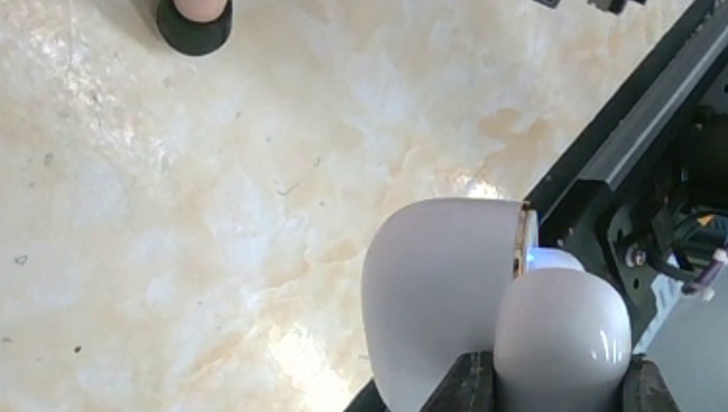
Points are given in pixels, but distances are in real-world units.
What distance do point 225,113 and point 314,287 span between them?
75mm

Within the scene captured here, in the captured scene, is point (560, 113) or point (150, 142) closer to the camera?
point (150, 142)

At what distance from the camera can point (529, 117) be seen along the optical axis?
39.7cm

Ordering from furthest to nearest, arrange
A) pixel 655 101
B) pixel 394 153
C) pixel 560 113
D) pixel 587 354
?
pixel 655 101 → pixel 560 113 → pixel 394 153 → pixel 587 354

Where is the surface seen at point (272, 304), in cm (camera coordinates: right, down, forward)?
(-3.2, 3.6, 31.5)

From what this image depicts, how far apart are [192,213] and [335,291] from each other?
70 mm

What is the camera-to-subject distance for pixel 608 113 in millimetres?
442

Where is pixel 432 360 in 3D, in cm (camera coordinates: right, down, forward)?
(1.2, 2.7, 14.8)

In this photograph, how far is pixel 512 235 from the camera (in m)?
0.143

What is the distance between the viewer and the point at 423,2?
338 mm

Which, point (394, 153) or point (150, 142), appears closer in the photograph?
point (150, 142)

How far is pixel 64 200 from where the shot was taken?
0.856 ft

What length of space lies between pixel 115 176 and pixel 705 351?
45.7cm

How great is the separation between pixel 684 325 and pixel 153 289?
38.9 cm

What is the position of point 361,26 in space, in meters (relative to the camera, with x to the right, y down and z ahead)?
(0.001, -0.066, 0.321)

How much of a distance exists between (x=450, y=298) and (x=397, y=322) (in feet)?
0.037

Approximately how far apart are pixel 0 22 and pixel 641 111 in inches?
13.02

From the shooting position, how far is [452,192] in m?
0.369

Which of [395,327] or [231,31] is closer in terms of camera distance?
[395,327]

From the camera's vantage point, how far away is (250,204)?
302 millimetres

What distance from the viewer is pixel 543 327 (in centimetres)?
12.5

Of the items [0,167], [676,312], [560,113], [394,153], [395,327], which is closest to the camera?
[395,327]

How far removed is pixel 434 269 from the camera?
0.146 metres
